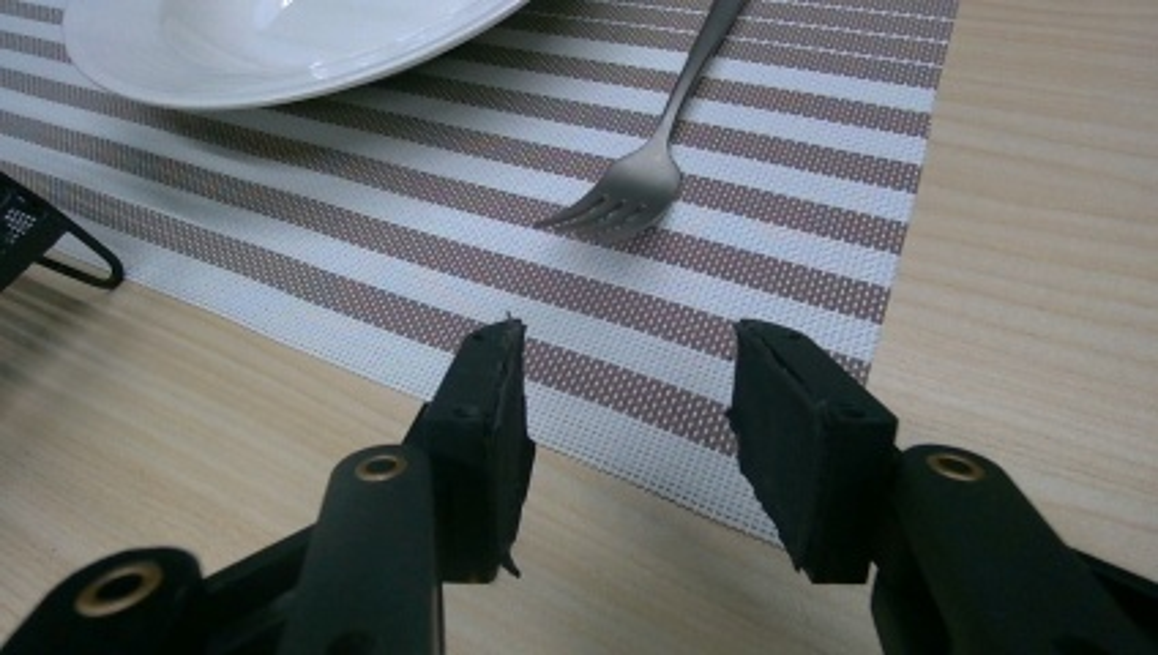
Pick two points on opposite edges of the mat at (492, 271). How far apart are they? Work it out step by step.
Real size ~ 23.3 cm
Edge pixels: (129, 271), (894, 271)
Size in the image = 894 - 129 = 765 px
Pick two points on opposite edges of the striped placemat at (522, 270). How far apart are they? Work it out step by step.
Real size ~ 23.3 cm
Edge pixels: (129, 270), (894, 270)
Size in the image = 894 - 129 = 765 px
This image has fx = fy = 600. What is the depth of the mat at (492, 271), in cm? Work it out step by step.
Distance = focal length * real size / size in the image = 600 * 23.3 / 765 = 18.3 cm
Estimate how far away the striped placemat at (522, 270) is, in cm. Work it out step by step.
Distance = focal length * real size / size in the image = 600 * 23.3 / 765 = 18.3 cm
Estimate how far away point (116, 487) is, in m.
0.153
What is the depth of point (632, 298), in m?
0.160
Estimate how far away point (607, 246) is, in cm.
17.0
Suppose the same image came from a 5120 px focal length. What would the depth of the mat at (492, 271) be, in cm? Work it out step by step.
Distance = focal length * real size / size in the image = 5120 * 23.3 / 765 = 155.9 cm
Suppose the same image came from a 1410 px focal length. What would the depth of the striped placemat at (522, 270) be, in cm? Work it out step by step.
Distance = focal length * real size / size in the image = 1410 * 23.3 / 765 = 42.9 cm
